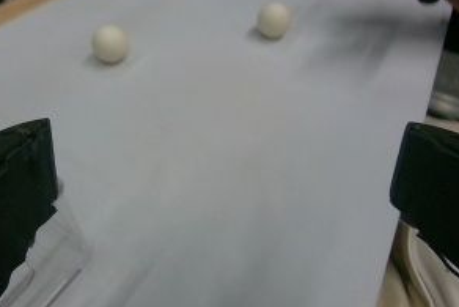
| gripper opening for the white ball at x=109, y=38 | 39 mm |
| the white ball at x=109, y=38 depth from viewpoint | 366 mm |
